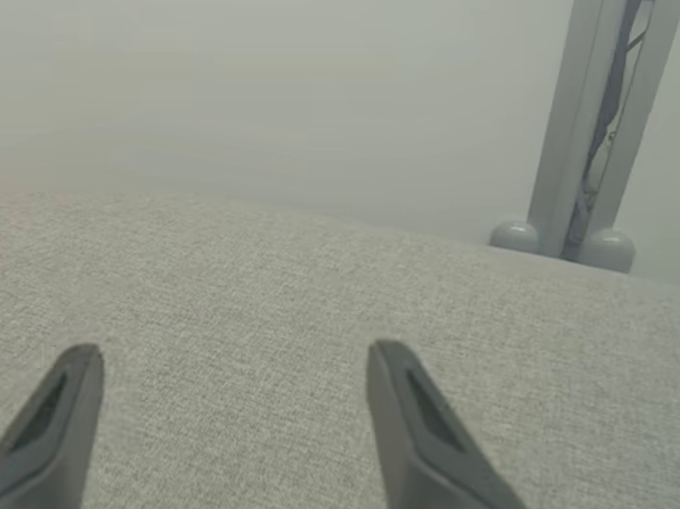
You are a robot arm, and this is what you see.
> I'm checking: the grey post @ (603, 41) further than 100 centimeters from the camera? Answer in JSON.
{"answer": false}
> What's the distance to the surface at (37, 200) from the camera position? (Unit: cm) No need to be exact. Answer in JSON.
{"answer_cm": 34}
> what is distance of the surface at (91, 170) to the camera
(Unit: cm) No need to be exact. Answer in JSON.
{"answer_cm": 72}
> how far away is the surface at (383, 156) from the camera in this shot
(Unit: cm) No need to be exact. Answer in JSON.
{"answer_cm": 61}
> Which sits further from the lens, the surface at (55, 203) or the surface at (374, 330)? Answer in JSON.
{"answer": "surface at (55, 203)"}
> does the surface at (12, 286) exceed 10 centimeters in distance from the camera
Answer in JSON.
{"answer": true}
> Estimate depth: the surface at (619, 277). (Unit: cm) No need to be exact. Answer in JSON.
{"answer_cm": 30}
